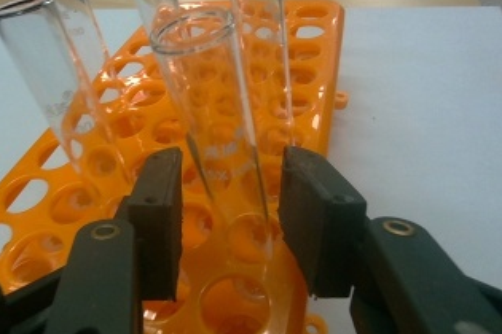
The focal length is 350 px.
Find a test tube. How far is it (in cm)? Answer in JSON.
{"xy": [24, 19], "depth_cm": 7.8}
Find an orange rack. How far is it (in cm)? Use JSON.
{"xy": [233, 326], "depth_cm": 9.7}
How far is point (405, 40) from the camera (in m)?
0.263
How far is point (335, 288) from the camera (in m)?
0.080
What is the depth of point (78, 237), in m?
0.071
